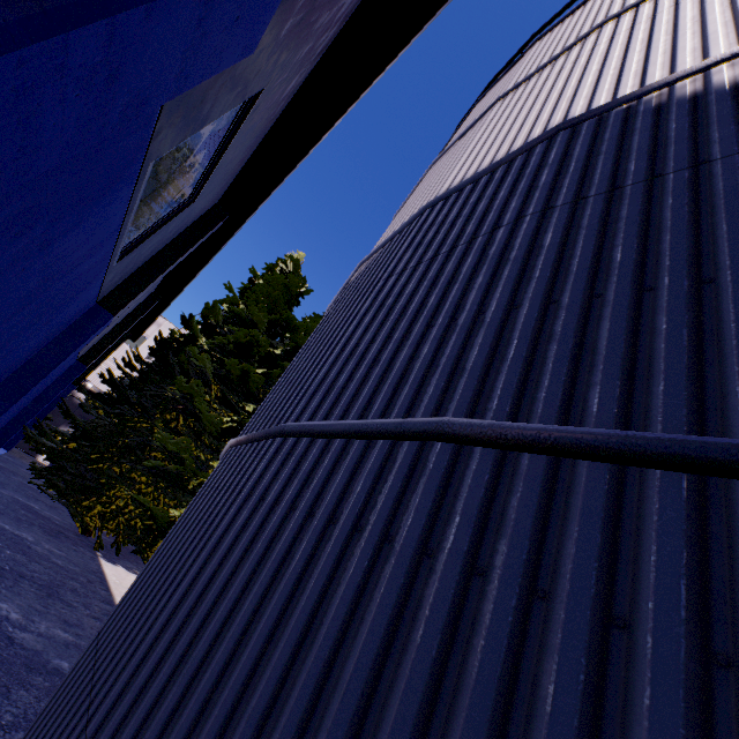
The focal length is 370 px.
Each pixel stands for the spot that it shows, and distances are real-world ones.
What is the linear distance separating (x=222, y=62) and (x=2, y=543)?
30.9 feet

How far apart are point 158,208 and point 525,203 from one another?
7631mm

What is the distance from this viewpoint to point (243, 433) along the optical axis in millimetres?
3887

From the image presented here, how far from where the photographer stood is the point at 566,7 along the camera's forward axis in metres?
7.54

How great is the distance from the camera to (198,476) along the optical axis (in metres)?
13.2

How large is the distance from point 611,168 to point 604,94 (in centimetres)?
148

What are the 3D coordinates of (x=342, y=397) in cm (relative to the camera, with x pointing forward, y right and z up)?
(248, -18, -19)

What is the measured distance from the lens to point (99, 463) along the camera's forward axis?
11242mm

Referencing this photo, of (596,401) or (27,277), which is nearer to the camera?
(596,401)

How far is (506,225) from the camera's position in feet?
8.57

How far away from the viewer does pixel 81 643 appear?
5.13m

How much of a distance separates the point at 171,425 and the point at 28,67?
13.3 m

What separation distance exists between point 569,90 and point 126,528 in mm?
15878

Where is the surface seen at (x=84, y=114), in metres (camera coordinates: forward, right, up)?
(1.93, -1.48, 1.33)

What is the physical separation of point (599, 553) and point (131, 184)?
6.16 meters

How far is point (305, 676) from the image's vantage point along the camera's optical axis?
4.15 feet

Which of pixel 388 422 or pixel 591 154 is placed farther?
pixel 591 154

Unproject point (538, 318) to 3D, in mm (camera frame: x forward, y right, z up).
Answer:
(1792, 820, 249)

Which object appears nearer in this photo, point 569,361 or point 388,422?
point 569,361

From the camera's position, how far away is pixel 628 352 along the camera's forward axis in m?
1.41

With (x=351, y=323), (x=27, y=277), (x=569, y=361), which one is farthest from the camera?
(x=27, y=277)

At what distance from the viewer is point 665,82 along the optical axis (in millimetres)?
2688

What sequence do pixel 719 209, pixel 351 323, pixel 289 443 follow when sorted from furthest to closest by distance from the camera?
pixel 351 323 → pixel 289 443 → pixel 719 209
